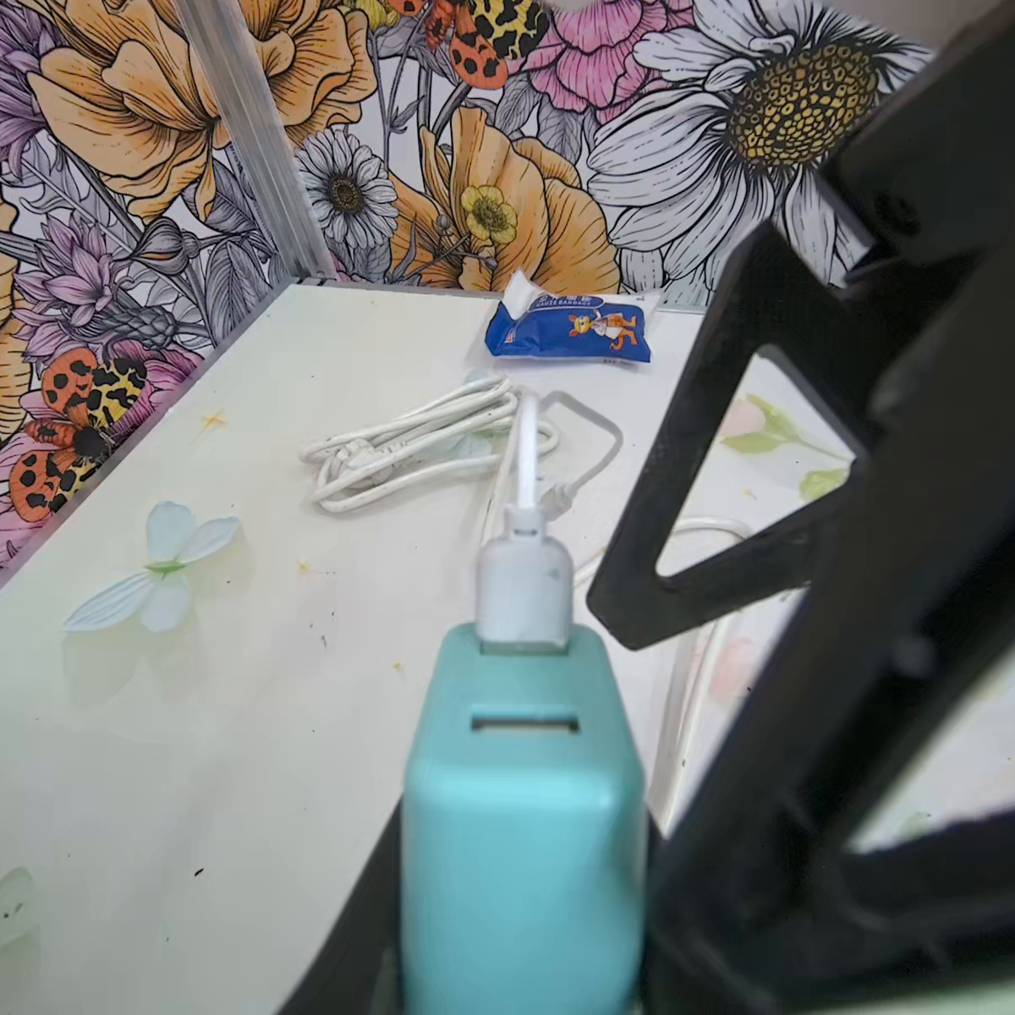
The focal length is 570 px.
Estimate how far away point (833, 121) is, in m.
0.451
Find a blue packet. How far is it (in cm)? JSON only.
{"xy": [543, 326], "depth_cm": 48.2}
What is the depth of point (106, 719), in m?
0.336
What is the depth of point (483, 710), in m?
0.071
